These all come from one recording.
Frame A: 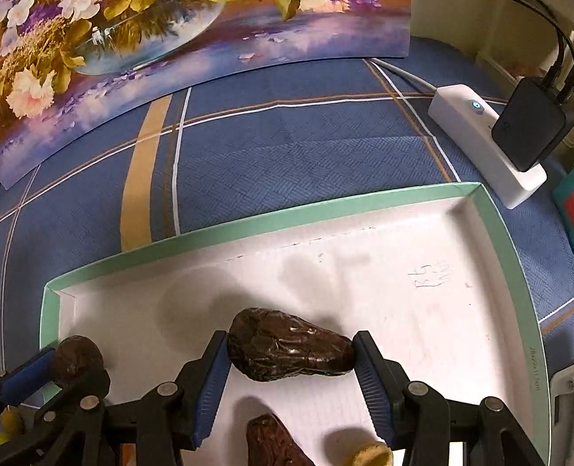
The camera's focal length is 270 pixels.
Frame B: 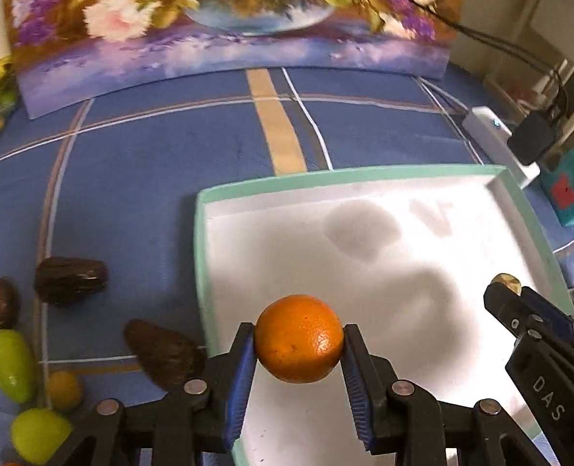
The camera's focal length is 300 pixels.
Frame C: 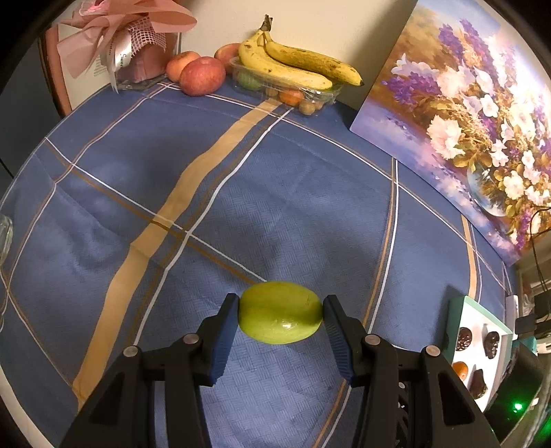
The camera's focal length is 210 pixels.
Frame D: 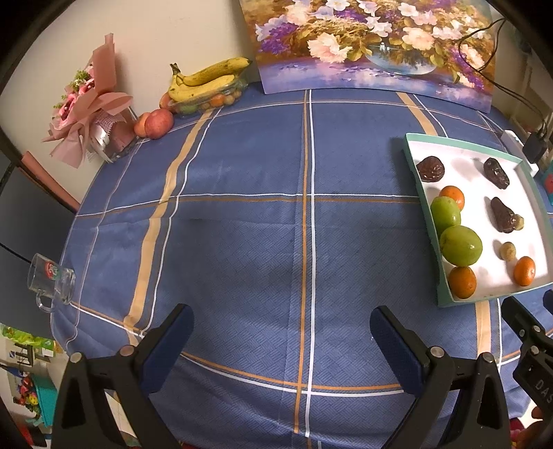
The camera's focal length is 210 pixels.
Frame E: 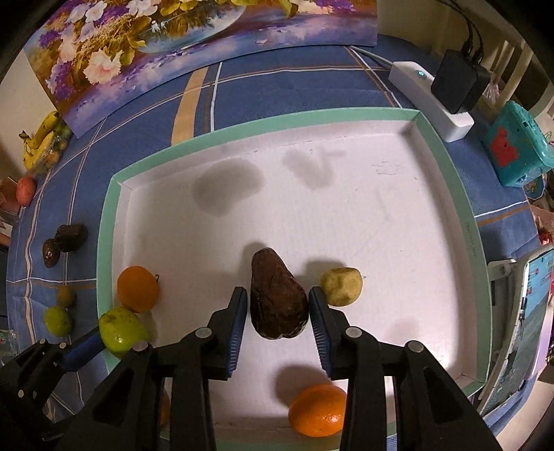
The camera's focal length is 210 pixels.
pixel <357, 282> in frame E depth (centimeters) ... 11
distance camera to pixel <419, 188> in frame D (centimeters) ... 20
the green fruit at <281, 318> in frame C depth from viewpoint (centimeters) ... 11
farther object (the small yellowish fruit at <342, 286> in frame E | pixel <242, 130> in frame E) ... pixel <242, 130> in frame E
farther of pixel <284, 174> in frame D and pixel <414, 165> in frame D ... pixel <284, 174> in frame D
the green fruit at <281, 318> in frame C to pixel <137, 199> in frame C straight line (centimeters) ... 19
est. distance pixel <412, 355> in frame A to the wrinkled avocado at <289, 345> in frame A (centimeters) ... 7
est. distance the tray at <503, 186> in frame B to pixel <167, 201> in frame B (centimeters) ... 31
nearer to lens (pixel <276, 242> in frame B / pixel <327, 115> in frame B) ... pixel <276, 242> in frame B
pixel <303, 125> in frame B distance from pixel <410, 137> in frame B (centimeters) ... 11
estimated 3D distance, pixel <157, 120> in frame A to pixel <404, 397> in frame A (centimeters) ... 27
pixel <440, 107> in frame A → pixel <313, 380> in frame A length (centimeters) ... 22
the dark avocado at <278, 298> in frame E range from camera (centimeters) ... 11
